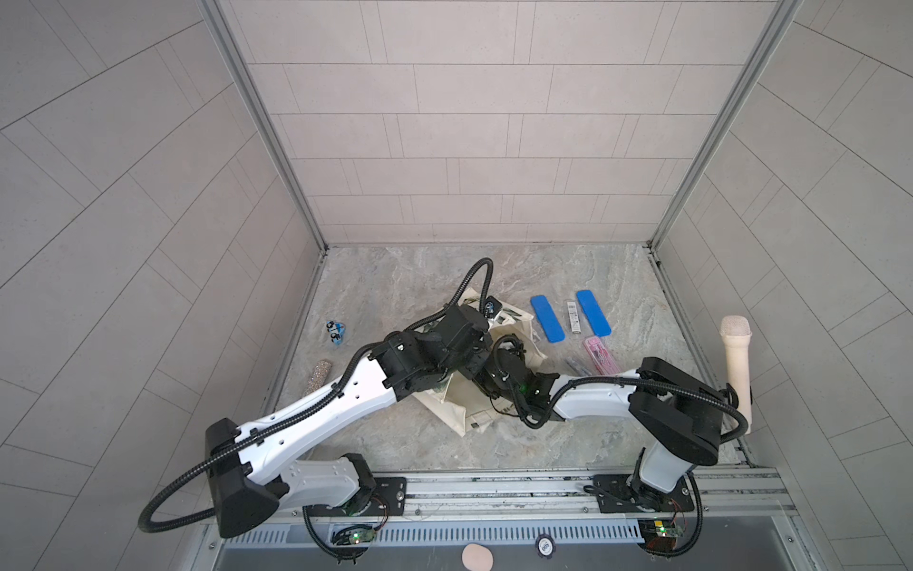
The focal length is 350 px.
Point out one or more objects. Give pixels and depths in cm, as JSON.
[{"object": "aluminium rail frame", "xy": [406, 522], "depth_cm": 70.4}, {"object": "round black white button", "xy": [544, 540], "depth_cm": 68.5}, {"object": "small blue white toy", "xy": [337, 330], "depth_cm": 97.0}]
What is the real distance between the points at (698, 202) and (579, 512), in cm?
88.1
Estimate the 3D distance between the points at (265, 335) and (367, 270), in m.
0.338
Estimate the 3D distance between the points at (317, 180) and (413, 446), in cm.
79.1
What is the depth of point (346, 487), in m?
0.605
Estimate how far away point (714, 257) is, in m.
0.960
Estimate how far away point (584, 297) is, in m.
1.069
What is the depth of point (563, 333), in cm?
98.1
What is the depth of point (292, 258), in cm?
108.2
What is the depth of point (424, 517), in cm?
71.0
